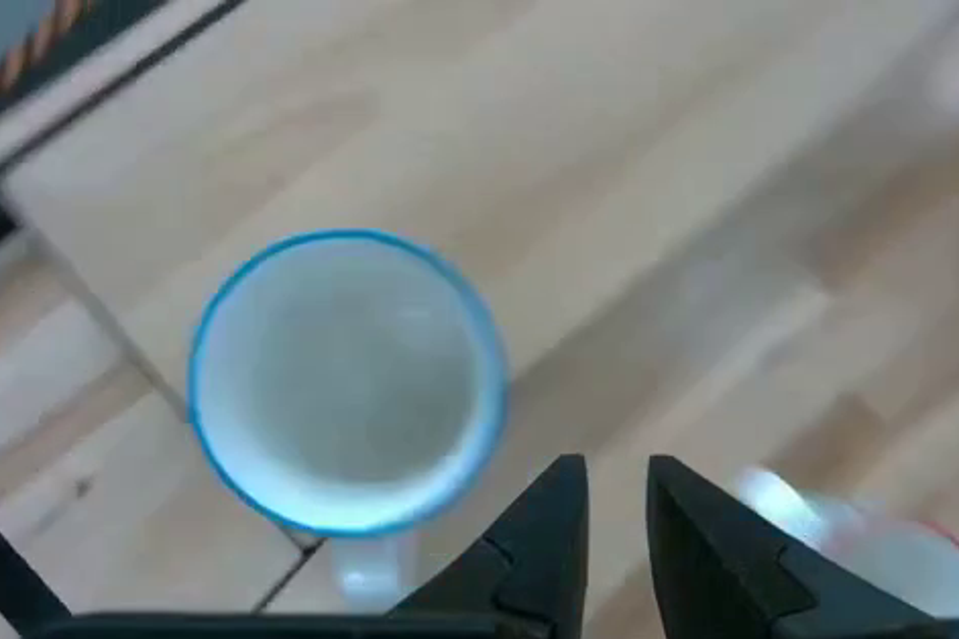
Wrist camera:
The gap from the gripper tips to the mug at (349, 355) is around 0.12 meters.
